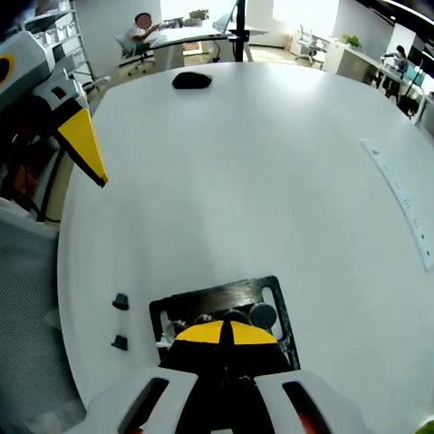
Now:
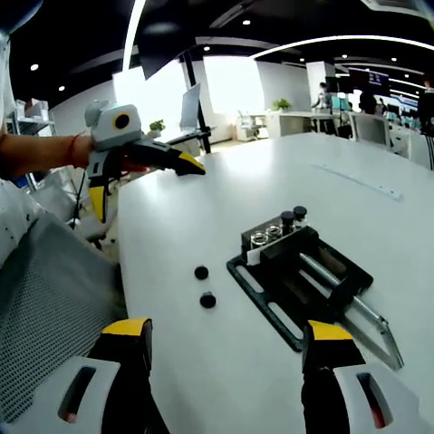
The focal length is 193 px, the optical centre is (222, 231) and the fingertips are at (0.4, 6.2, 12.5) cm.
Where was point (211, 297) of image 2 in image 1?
[125, 340]
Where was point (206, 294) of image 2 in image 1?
[122, 335]
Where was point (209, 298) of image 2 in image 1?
[123, 341]
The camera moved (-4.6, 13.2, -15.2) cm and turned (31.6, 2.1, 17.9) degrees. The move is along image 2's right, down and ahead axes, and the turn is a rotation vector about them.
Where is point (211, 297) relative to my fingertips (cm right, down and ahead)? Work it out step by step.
Same point in image 1: (125, 340)
Lens distortion: too large to triangulate
Estimated depth ≈ 21.1 cm
Right of the camera ≈ -1.3 cm
Down from the camera ≈ 7.5 cm
Offset = (right, down, depth) - fingertips = (-1.3, 7.5, 21.1) - (0.4, 6.2, 12.5) = (-1.7, 1.3, 8.6) cm
Would the fingertips close on that exact spot? no
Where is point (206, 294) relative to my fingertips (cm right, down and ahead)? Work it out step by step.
Same point in image 1: (122, 335)
Lens distortion: too large to triangulate
Estimated depth ≈ 21.2 cm
Right of the camera ≈ -1.9 cm
Down from the camera ≈ 7.2 cm
Offset = (right, down, depth) - fingertips = (-1.9, 7.2, 21.2) - (0.4, 6.2, 12.5) = (-2.3, 1.0, 8.7) cm
Would the fingertips close on that exact spot? no
